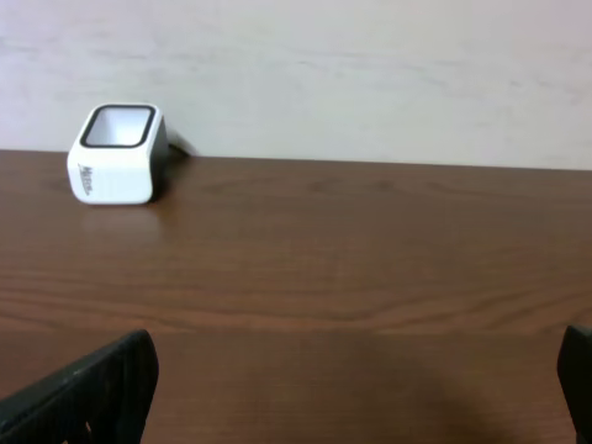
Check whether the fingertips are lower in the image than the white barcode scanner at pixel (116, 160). yes
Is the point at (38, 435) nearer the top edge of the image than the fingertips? no
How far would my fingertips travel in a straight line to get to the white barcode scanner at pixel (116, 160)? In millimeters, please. 445 mm
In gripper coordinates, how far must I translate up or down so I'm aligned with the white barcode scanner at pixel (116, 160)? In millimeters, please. down: 52 mm
